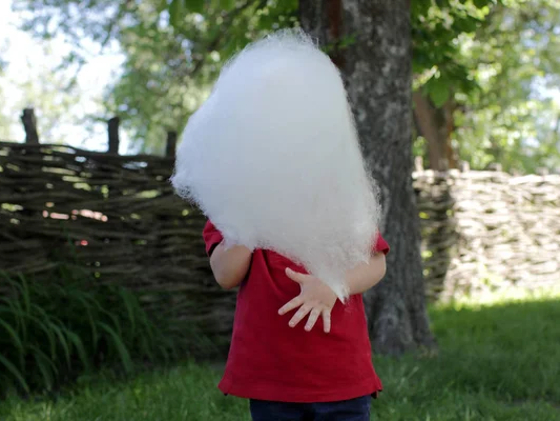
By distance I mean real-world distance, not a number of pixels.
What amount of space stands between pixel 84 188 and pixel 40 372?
1245 mm

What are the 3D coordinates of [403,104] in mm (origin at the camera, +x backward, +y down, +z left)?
(-4356, -665, -780)

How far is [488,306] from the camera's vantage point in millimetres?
6699

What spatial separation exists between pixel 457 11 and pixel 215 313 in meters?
2.75

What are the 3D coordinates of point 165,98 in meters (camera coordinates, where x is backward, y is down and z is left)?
(-10.91, -1.76, 1.80)

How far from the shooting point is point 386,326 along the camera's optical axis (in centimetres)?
437

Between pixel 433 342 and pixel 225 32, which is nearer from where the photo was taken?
pixel 433 342

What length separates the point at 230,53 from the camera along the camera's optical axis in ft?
15.9

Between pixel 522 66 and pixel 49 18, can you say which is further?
pixel 522 66

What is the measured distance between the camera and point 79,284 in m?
4.22

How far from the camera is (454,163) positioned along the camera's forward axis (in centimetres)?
1280

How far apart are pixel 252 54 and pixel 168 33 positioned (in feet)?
27.1

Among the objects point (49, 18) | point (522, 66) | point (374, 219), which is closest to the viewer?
point (374, 219)

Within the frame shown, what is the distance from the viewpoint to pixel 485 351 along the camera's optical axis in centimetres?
441

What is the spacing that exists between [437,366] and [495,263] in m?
4.86

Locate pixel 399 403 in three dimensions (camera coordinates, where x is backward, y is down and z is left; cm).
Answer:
(-313, 87, -54)

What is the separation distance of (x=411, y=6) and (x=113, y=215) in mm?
2445

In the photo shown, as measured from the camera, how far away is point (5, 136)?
39.1 meters

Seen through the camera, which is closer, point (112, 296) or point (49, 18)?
point (112, 296)

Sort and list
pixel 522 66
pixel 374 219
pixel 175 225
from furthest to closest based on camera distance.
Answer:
pixel 522 66 > pixel 175 225 > pixel 374 219

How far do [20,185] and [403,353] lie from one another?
2576 millimetres

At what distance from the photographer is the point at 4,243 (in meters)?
4.08

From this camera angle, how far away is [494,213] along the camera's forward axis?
8.50 metres
